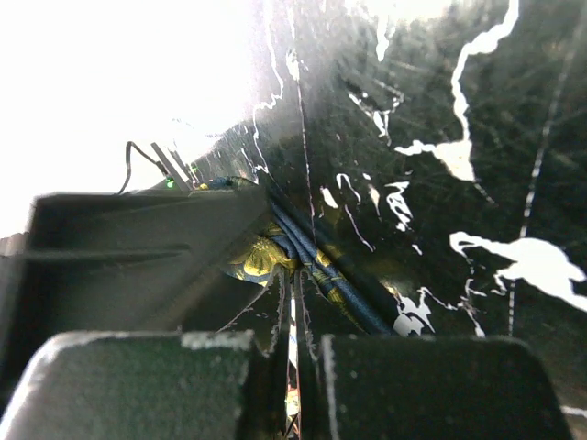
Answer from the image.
how far is the hand from the fabric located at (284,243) at the finger tips
1.2 cm
